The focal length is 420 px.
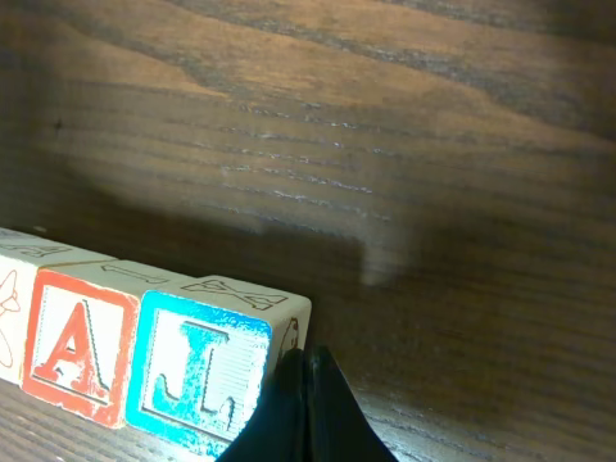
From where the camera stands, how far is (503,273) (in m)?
0.10

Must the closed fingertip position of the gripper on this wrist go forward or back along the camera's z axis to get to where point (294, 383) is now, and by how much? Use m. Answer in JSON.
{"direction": "back", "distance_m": 0.020}

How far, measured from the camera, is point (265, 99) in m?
0.12

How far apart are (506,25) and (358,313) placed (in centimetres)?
8.1

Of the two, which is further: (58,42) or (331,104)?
(58,42)

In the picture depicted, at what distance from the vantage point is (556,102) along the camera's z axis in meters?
0.10

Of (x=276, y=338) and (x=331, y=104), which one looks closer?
(x=276, y=338)

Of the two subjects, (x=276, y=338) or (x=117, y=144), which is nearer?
(x=276, y=338)

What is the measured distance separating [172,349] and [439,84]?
9.0 centimetres

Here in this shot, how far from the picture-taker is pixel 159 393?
86 millimetres

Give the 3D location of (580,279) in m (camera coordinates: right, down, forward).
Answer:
(0.063, 0.011, 0.097)

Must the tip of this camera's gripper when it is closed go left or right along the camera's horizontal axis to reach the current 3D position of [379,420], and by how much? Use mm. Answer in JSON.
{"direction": "right", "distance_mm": 21}

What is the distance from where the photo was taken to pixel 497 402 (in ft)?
0.33

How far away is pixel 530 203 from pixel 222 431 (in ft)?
0.28

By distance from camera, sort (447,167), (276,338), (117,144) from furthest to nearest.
1. (117,144)
2. (447,167)
3. (276,338)

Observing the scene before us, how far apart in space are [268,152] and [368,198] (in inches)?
1.23

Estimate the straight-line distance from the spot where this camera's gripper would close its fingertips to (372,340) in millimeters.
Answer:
25

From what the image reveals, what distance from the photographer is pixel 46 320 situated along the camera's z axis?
9.3 centimetres

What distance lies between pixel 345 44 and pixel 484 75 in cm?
3.7

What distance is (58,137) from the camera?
5.38 inches

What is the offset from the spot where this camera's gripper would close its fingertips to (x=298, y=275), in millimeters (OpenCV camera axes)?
(0, -22, 19)

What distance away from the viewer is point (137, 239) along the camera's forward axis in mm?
128

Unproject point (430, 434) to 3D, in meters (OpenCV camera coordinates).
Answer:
(0.031, 0.051, 0.104)

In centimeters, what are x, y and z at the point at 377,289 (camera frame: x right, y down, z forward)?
(1.8, 1.5, 10.9)

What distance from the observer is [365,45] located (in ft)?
0.36

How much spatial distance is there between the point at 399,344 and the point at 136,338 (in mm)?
63

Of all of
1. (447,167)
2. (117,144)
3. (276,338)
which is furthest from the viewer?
(117,144)
